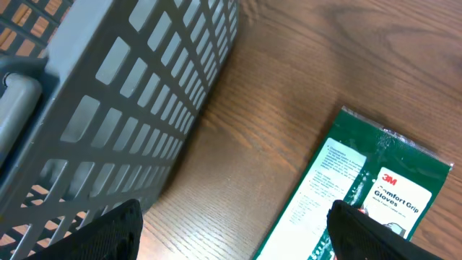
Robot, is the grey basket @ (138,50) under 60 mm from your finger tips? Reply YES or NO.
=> NO
